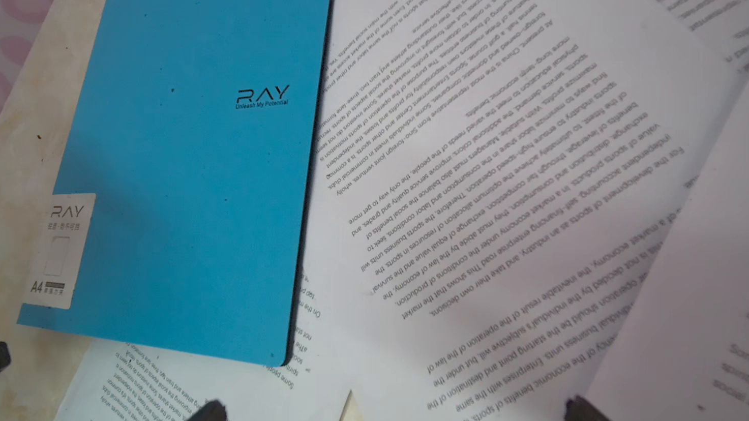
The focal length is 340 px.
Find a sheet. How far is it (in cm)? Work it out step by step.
Position in the image: (523, 101)
Opposite edges: (319, 142), (632, 300)
Apparent size = sqrt((632 - 319)**2 + (300 - 142)**2) = 351 px
True size ~ 17.2 cm
Depth = focal length * true size / apparent size = 340 * 17.2 / 351 = 16.7 cm
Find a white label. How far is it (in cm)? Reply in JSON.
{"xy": [55, 264], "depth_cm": 26.8}
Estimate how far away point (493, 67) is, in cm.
17.8
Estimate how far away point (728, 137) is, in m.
0.135
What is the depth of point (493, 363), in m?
0.151
